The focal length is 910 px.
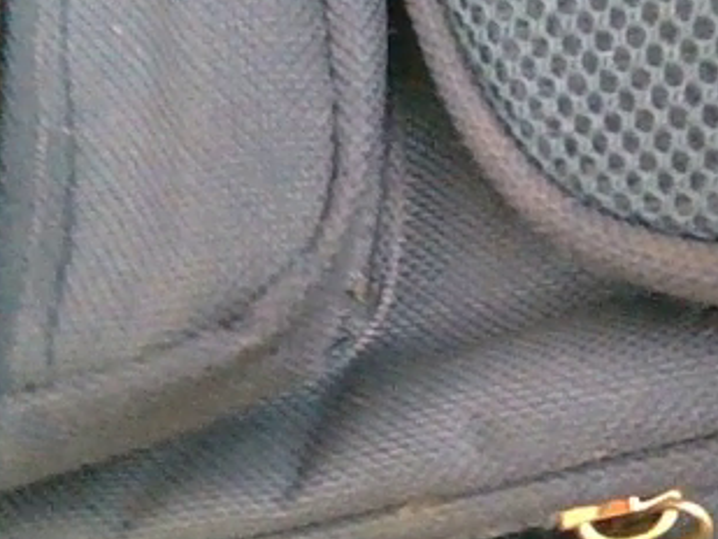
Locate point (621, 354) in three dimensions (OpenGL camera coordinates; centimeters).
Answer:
(2.3, -0.7, -7.7)

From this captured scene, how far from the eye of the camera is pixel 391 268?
8.8 cm

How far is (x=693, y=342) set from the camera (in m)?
0.075

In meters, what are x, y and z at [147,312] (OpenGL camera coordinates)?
(-0.018, -0.004, -0.084)

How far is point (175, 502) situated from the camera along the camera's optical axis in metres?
0.091

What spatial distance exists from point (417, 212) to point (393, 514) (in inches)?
1.10

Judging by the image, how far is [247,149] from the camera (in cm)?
8.6

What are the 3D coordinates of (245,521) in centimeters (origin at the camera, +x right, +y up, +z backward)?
(-1.0, -2.3, -8.6)

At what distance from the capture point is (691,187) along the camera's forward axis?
70 mm

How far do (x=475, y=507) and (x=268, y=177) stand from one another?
0.115 feet

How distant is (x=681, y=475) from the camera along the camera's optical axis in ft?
0.247

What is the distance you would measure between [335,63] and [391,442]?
0.115 ft

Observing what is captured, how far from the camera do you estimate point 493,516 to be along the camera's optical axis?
0.260 ft

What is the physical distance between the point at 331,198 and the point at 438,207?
0.010 metres

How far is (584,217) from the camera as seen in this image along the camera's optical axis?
0.247 ft

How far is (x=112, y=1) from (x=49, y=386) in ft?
0.120

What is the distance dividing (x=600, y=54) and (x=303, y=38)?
0.028m

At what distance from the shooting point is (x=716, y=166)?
2.71 inches
